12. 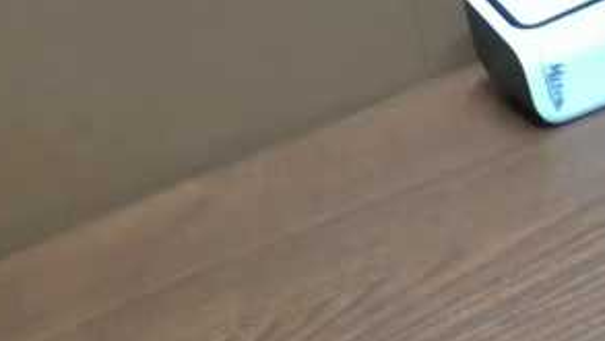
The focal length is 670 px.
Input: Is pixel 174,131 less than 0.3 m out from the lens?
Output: no
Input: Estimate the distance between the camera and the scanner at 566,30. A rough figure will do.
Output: 0.47 m
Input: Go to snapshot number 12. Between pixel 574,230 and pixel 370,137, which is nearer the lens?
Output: pixel 574,230
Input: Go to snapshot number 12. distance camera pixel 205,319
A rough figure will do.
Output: 0.43 m
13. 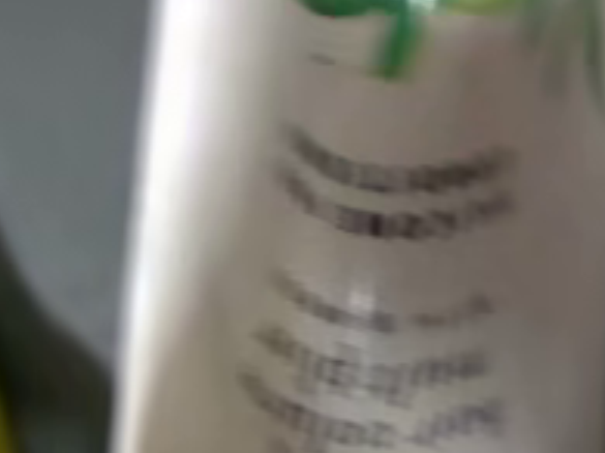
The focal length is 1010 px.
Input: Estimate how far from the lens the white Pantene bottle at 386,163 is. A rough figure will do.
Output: 0.08 m
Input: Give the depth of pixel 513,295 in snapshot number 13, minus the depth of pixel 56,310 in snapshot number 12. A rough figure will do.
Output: -0.42 m
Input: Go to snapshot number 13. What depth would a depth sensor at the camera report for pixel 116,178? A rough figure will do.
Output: 0.13 m
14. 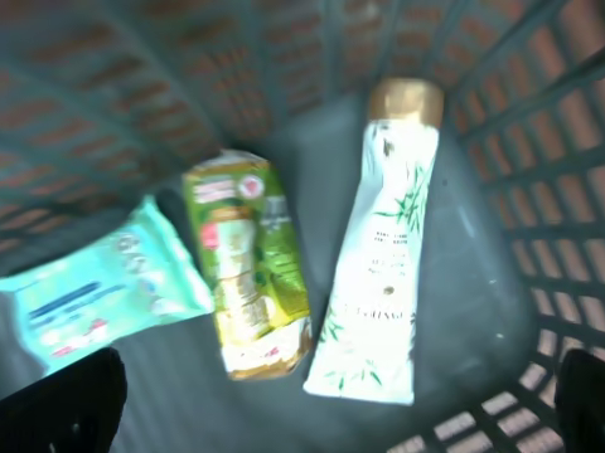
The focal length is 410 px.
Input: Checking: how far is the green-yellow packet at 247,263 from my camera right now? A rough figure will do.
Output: 0.26 m
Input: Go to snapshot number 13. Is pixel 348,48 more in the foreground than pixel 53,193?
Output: yes
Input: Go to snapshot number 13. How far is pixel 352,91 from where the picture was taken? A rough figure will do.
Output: 0.08 m
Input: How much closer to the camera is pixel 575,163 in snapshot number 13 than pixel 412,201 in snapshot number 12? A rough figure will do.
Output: 0.38 m
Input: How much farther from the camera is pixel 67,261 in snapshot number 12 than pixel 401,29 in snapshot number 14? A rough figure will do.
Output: 0.36 m
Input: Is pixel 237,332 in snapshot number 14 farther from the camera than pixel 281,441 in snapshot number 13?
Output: yes
